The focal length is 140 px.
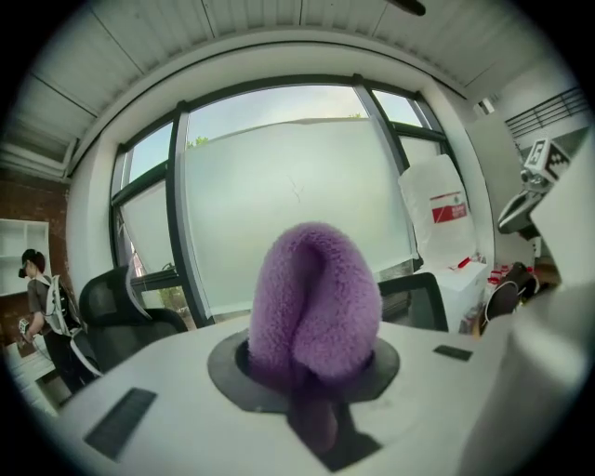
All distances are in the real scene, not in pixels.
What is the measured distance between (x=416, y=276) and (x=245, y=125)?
1.393 meters

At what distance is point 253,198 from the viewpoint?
0.905 metres

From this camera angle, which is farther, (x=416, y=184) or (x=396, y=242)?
(x=396, y=242)

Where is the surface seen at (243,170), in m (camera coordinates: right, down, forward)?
(-0.399, -0.481, 0.897)

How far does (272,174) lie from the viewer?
91.2cm

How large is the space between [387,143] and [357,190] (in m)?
0.539

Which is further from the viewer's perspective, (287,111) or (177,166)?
(287,111)

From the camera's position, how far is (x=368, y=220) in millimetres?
964

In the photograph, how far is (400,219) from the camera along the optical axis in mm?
987

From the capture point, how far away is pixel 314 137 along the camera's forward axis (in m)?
0.929

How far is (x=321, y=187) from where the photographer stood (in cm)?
93.7

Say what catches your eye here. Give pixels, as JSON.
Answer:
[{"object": "purple cloth", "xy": [314, 302]}]

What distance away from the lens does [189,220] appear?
0.868 meters

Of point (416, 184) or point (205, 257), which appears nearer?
point (416, 184)

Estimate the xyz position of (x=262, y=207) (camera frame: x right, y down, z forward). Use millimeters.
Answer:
(-246, -204, 910)

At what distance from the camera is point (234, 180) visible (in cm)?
89.4

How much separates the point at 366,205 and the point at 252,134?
40.38 inches

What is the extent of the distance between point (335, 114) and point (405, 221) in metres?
1.084
